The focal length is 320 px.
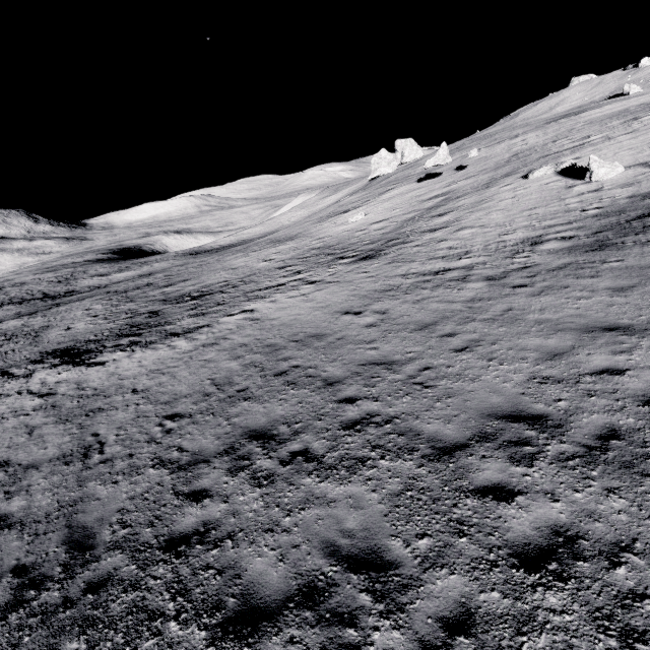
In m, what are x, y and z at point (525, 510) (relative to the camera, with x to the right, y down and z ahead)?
(3.02, 2.79, 4.89)

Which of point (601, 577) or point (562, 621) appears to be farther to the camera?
point (601, 577)

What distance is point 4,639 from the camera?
511cm

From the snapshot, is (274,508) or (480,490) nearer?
(480,490)

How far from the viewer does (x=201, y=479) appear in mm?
7371

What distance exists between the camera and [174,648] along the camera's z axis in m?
4.43

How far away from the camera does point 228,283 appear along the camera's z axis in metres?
28.6

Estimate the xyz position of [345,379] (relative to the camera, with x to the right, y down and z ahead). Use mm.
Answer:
(623, 1625, 9719)

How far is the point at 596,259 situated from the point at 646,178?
32.1 ft

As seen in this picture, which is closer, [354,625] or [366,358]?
[354,625]

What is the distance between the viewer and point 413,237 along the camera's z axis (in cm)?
2341

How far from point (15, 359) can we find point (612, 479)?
99.5ft

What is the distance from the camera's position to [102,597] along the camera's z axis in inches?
211

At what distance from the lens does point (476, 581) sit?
4246 millimetres

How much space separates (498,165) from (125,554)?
39.6m

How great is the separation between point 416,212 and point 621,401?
85.2 ft

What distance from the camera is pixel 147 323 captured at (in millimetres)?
22812

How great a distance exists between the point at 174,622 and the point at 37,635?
2.34 m

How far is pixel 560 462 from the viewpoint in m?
5.45

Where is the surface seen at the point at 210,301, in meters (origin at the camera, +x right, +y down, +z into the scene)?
(-8.54, -1.78, 24.28)

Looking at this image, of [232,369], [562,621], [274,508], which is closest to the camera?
[562,621]

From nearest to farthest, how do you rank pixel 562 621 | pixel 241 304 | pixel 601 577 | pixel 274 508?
pixel 562 621, pixel 601 577, pixel 274 508, pixel 241 304

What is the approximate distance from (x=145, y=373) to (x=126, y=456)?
6186mm
